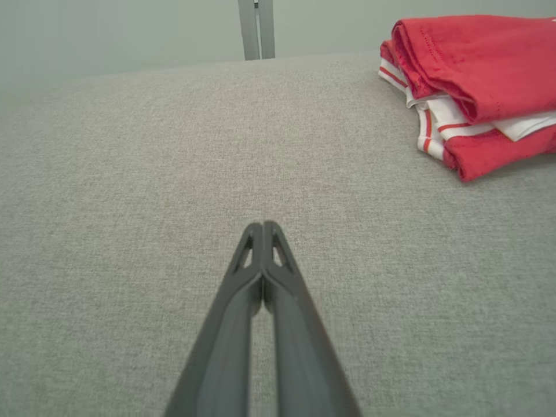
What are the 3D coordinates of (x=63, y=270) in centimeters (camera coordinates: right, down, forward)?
(-13.6, 3.9, 16.8)

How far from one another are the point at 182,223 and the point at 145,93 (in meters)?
0.225

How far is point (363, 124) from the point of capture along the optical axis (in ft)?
0.823

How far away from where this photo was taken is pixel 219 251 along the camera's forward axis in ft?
0.567

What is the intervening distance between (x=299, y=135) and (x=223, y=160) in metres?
0.068

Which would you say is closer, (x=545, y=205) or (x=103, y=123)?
(x=545, y=205)

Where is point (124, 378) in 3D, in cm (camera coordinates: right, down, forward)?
(-7.7, 8.6, 13.6)

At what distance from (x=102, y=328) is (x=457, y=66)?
314 millimetres

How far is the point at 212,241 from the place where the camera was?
17.7 centimetres

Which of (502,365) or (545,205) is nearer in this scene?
(502,365)

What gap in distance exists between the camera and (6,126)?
11.67 inches

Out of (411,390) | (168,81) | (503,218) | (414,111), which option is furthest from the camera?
(168,81)

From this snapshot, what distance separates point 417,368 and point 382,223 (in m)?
0.079

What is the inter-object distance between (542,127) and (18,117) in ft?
1.656

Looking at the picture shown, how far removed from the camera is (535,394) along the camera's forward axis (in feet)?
0.420

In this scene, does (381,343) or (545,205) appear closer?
(381,343)

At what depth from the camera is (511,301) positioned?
5.97 inches

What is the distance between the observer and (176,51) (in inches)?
26.63

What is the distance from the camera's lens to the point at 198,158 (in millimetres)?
227

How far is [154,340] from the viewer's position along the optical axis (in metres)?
0.144

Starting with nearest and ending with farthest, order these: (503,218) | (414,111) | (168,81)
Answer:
(503,218)
(414,111)
(168,81)

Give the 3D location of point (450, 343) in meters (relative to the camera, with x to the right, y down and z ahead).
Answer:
(0.082, 0.064, 0.141)

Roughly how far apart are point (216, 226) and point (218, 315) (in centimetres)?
12.1
